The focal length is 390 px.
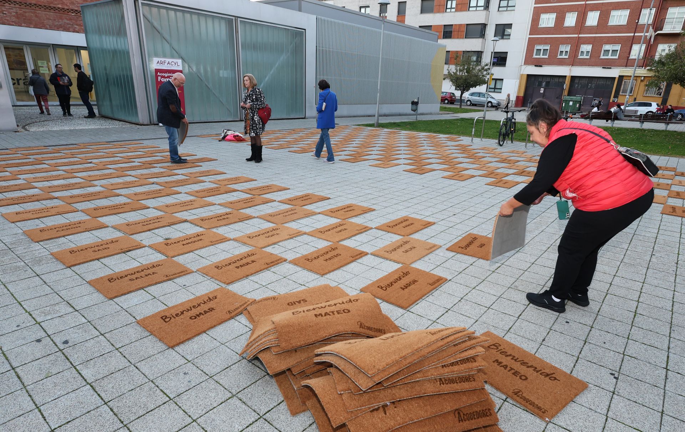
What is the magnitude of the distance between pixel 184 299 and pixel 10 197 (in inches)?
186

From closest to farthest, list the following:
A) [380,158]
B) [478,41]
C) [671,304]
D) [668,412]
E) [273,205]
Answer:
[668,412]
[671,304]
[273,205]
[380,158]
[478,41]

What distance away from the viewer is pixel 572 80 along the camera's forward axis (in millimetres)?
42125

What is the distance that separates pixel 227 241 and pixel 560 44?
48148 mm

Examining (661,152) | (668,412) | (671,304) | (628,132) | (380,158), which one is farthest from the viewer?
(628,132)

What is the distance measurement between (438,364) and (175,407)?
5.07 ft

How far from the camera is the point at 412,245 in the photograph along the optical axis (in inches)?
189

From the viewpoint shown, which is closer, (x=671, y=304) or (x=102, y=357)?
(x=102, y=357)

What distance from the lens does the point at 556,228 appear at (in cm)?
565

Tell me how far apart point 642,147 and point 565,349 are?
1445 cm

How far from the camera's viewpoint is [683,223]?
6.00 metres

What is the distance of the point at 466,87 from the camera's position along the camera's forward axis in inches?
1522

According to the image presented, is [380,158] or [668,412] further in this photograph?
[380,158]

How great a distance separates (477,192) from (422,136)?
8.82 m

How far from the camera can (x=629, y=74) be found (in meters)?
38.1

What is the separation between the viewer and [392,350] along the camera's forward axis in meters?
2.15

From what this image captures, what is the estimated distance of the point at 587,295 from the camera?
368 cm

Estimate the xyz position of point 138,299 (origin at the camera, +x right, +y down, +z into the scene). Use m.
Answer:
(-1.78, 0.73, 3.43)

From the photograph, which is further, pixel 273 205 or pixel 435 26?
pixel 435 26

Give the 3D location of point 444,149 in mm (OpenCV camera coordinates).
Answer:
(3336, -2185, 12852)

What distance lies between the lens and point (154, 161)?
9289 millimetres

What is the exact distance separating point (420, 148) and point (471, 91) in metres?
34.1

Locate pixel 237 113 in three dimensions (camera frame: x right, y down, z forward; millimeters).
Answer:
(-4590, -4489, 17141)
